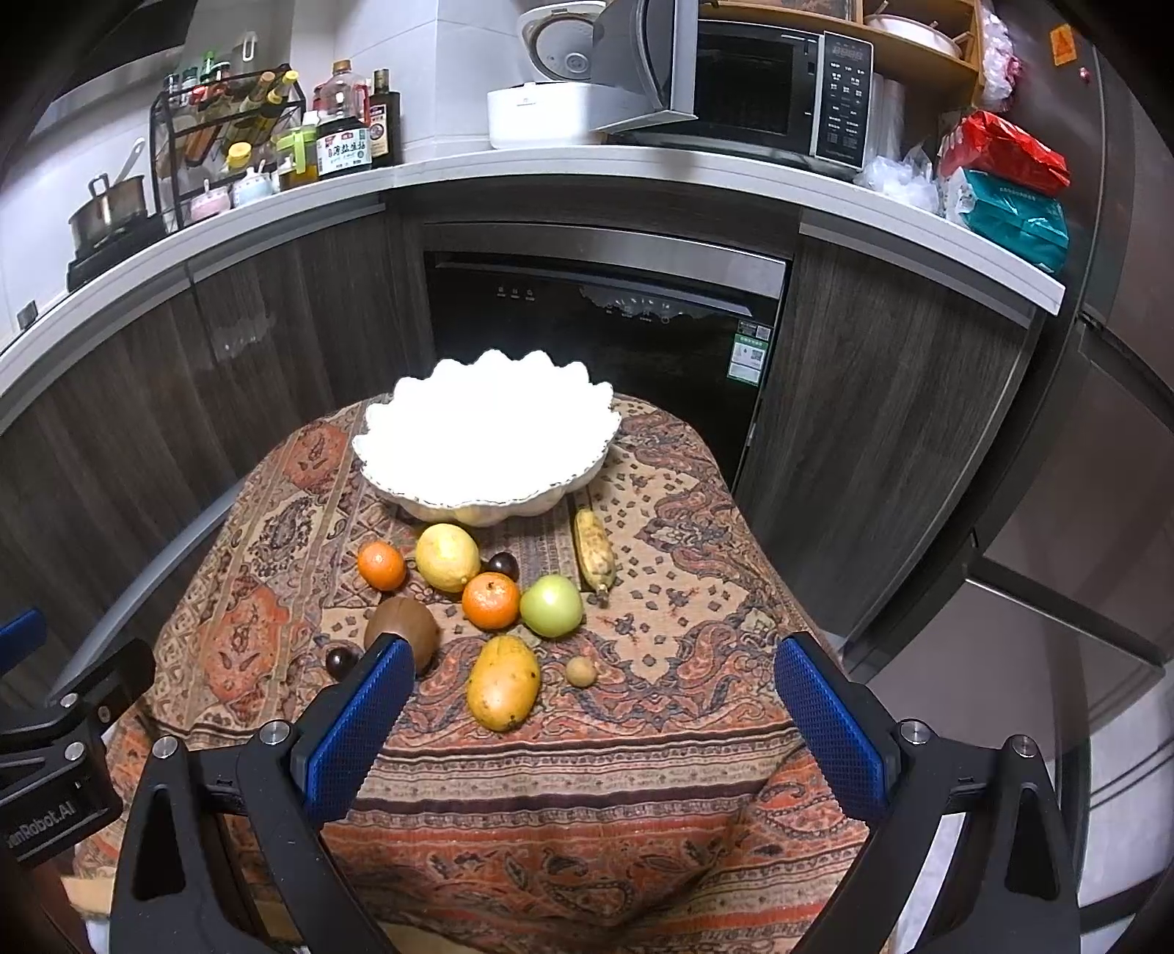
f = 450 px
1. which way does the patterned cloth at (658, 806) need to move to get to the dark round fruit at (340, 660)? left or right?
Left
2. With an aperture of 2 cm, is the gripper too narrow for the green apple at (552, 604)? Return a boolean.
True
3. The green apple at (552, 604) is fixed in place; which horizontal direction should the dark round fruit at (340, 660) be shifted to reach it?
Right
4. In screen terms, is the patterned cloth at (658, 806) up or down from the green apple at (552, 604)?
Down
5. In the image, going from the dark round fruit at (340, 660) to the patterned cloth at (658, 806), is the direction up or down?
Down
